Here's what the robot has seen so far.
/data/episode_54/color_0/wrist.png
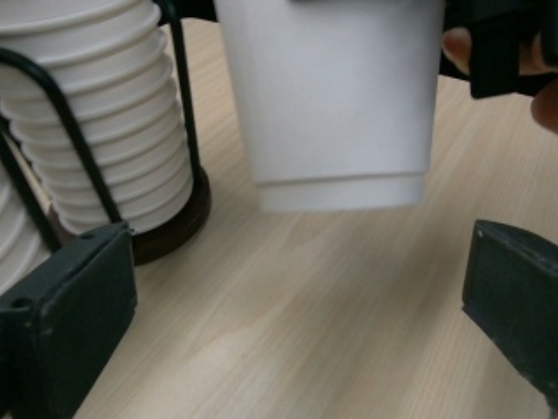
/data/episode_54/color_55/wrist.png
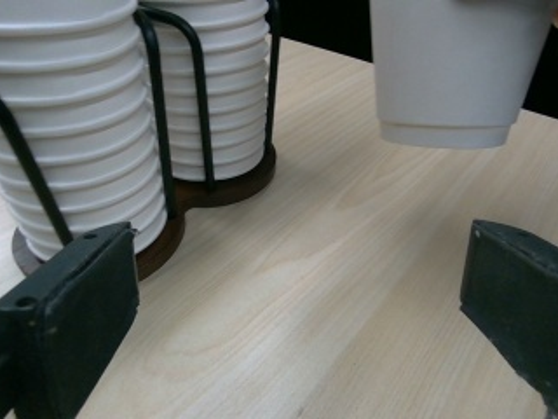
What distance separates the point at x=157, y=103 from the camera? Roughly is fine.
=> 202 mm.
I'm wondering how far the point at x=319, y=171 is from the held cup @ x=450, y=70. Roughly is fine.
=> 164 mm.
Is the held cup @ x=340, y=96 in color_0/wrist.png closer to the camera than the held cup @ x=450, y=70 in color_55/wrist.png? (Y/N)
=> Y.
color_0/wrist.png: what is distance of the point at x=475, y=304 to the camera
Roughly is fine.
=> 88 mm.
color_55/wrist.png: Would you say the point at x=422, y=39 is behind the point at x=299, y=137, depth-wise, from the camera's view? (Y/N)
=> N.
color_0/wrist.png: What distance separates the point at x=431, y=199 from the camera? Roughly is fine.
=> 262 mm.
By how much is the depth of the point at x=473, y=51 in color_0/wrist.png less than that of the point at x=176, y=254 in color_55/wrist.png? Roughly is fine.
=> 85 mm.
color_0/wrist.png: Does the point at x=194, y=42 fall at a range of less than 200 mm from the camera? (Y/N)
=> N.
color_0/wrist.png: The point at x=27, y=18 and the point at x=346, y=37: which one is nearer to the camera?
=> The point at x=346, y=37.
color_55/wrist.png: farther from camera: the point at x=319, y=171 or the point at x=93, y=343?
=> The point at x=319, y=171.
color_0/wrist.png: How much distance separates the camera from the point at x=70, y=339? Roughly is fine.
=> 64 mm.
